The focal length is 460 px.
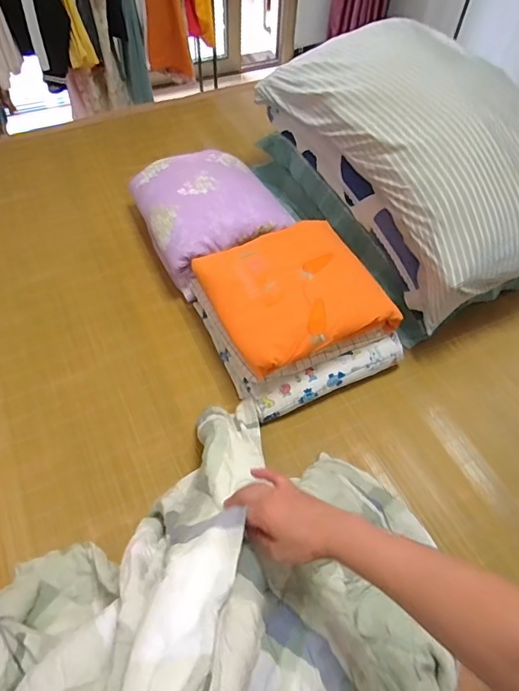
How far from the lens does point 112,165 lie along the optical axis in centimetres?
136.9

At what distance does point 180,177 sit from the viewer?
111.5 centimetres

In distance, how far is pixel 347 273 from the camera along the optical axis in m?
0.939

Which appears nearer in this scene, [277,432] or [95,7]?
[277,432]

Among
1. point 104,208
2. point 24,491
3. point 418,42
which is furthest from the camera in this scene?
point 104,208

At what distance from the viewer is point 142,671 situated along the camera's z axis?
1.287 ft

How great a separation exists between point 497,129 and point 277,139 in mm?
573

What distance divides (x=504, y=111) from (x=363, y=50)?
340 mm

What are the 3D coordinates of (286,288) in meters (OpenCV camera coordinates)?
(0.051, -0.110, 0.886)

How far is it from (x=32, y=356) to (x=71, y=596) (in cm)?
48.3

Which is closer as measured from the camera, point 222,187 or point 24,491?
point 24,491

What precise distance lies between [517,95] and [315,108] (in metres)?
0.402

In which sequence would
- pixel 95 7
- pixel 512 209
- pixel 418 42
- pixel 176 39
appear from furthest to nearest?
pixel 176 39 > pixel 95 7 > pixel 418 42 > pixel 512 209

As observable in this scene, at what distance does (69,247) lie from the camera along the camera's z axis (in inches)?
45.99

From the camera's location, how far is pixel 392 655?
0.653m

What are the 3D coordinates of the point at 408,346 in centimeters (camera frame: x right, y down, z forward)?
(33.5, 0.1, 104.3)

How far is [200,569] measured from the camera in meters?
0.474

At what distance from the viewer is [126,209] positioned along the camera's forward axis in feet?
4.092

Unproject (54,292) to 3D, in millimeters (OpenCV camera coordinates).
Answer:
(-481, -124, 1075)

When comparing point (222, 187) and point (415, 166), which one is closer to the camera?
point (415, 166)

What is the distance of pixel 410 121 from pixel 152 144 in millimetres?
871

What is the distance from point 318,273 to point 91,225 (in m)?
0.662

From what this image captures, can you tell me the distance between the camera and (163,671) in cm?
38.5
